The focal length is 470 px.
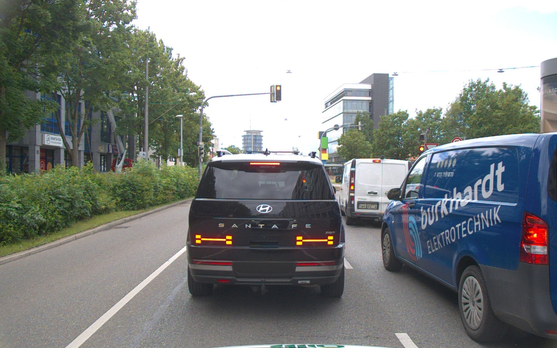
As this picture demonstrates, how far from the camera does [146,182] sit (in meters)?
18.0

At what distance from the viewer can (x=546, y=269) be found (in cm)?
338

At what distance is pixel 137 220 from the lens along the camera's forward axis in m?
16.0

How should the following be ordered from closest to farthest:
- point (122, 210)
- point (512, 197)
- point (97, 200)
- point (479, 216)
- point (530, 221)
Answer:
point (530, 221)
point (512, 197)
point (479, 216)
point (97, 200)
point (122, 210)

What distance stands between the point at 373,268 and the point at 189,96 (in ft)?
142

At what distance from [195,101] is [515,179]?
46.4m

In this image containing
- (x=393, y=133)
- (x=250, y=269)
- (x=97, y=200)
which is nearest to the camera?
(x=250, y=269)

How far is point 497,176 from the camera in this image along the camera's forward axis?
423cm

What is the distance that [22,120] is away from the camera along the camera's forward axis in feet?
64.9

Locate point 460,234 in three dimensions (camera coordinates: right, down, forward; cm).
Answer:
(181, 61, 477)

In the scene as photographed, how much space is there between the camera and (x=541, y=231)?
3.50m

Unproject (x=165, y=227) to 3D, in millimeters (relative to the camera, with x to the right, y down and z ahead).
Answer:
(-3432, 1568, 13641)

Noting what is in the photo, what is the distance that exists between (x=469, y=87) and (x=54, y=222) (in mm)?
61780

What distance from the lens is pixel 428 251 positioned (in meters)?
5.81

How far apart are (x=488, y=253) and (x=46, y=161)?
3972cm

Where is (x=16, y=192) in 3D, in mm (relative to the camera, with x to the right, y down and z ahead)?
(-5658, 432, 9930)

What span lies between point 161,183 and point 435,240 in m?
16.8

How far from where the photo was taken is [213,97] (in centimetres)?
2879

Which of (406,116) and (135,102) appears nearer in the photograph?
(135,102)

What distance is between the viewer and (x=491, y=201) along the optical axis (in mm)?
4333

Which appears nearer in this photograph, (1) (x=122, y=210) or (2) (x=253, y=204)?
(2) (x=253, y=204)

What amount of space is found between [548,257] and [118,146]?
42640mm
